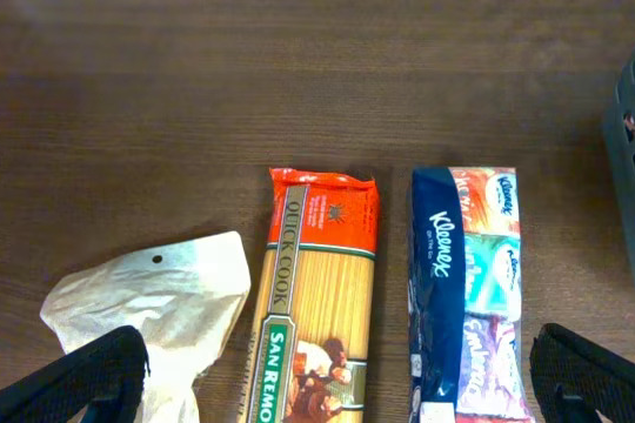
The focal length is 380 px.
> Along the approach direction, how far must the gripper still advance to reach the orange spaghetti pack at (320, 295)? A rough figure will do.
6 inches
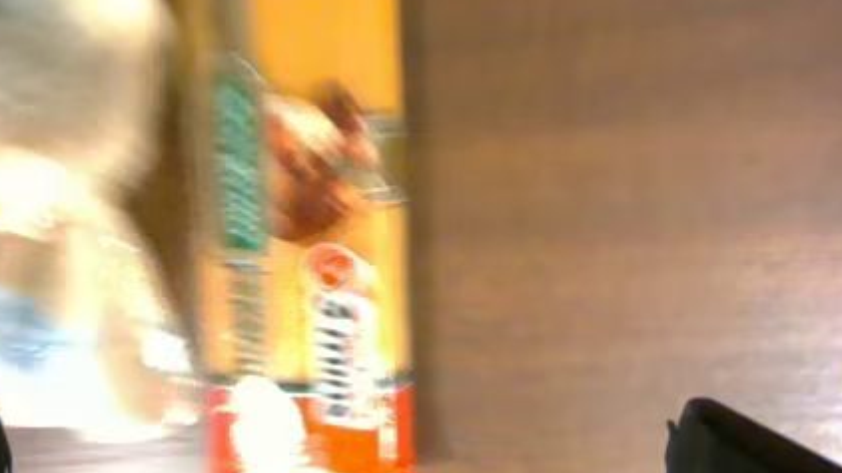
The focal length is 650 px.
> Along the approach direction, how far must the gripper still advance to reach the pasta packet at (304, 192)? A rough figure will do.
6 inches
